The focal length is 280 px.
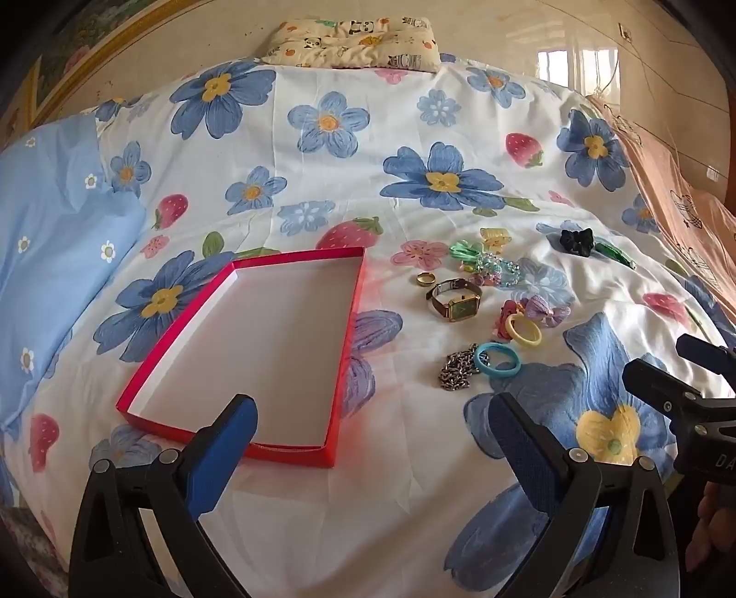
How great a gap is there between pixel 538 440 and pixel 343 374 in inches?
6.15

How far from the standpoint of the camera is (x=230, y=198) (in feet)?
1.807

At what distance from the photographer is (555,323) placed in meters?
0.236

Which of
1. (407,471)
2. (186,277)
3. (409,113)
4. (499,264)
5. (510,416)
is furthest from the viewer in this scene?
(409,113)

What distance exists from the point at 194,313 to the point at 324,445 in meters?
0.265

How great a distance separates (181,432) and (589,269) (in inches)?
19.63

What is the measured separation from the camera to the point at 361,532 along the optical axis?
123mm

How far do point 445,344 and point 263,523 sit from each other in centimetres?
20.2

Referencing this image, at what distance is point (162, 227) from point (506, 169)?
0.883 meters

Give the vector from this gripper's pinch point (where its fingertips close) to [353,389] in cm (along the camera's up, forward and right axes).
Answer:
(-2.4, 8.8, -1.5)

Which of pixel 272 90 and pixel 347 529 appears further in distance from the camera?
pixel 272 90

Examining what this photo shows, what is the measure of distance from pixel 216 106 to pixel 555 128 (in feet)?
2.911

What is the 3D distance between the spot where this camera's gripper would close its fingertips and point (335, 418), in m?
0.060

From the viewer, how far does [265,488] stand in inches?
5.75

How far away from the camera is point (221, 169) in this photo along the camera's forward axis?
53.1 centimetres

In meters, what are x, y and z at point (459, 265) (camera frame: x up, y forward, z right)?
(0.065, 0.356, 0.113)

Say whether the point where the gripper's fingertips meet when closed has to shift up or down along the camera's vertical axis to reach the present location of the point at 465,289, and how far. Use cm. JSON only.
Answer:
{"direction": "up", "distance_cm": 6.4}

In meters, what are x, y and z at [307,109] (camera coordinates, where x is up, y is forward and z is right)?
(0.457, 0.498, -0.144)

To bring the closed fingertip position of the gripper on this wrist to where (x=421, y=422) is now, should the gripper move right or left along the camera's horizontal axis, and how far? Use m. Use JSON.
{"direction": "right", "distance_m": 0.033}

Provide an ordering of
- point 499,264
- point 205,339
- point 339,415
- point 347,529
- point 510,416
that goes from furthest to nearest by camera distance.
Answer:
point 499,264 → point 205,339 → point 339,415 → point 347,529 → point 510,416

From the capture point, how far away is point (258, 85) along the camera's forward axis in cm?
44.0

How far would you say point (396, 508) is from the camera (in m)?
0.133

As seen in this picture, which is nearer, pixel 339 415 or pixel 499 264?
pixel 339 415

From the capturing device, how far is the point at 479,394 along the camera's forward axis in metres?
0.198

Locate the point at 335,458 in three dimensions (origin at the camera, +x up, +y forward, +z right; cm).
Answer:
(-9.3, 16.6, -2.4)

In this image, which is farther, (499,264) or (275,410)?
(499,264)

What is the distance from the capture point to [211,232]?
0.496 metres
